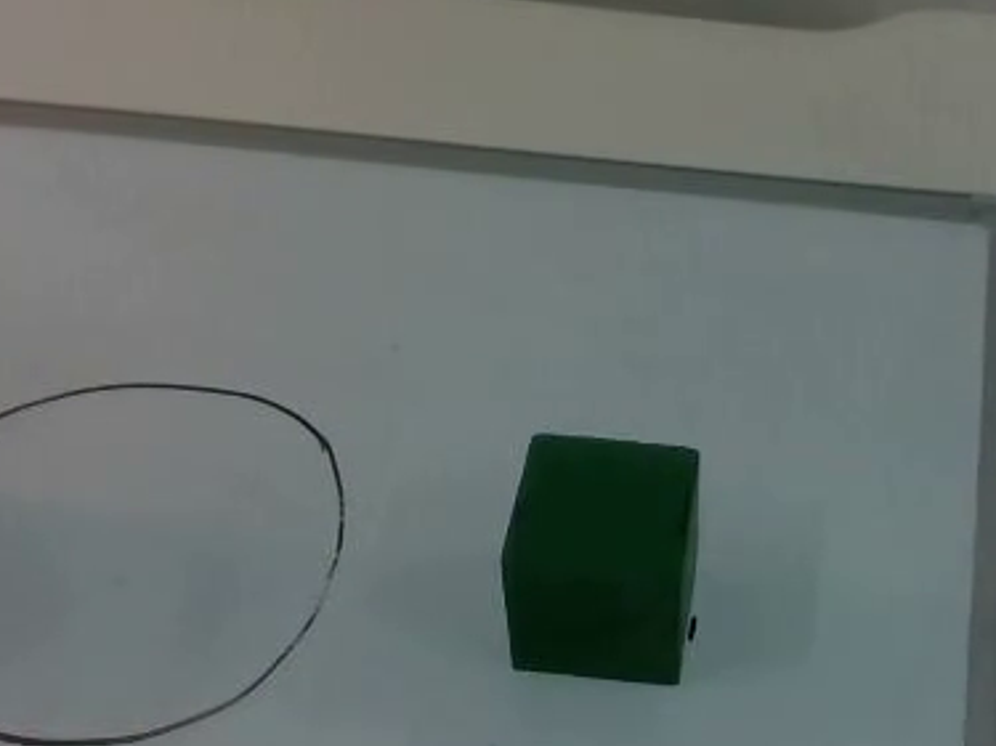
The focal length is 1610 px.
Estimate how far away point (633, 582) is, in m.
0.429
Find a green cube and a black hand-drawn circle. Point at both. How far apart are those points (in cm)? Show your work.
Green cube: at (598, 556), depth ≈ 43.1 cm
Black hand-drawn circle: at (120, 386), depth ≈ 54.7 cm
Offset in the image plane ≈ 17.8 cm
Depth offset = 54.7 - 43.1 = 11.6 cm
Straight-line distance = √(offset in the image plane² + depth offset²) = √(17.8² + 11.6²) = 21.2 cm
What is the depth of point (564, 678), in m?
0.467
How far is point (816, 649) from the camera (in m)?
0.476
